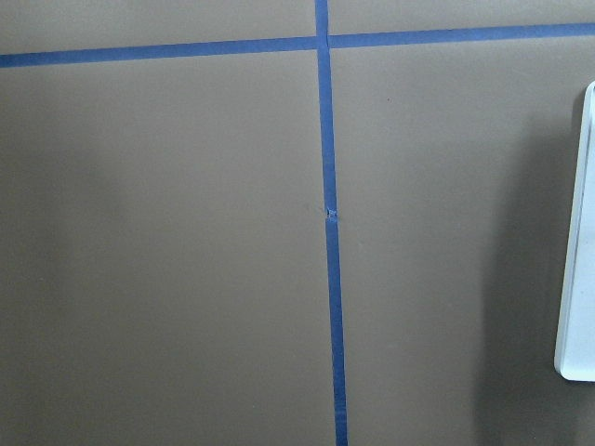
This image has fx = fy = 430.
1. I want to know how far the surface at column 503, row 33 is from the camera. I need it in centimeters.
33.7 centimeters or so.
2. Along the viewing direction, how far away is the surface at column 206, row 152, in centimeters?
34.5 centimeters or so.
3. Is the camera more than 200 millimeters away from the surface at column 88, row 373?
yes
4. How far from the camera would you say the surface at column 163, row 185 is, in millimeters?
About 347 millimeters from the camera.
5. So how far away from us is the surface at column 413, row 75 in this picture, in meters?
I'd estimate 0.339 meters.
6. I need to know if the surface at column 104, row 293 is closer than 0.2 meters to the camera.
no
